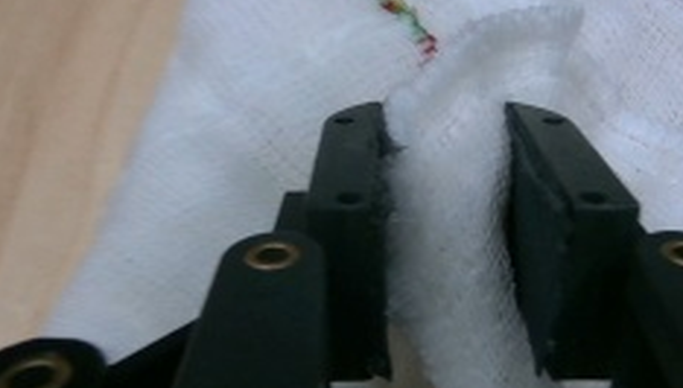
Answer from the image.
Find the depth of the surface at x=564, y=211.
7.6 centimeters
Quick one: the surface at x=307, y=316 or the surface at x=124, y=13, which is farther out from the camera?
the surface at x=124, y=13
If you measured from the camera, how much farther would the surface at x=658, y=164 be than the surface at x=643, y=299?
4.7 centimeters
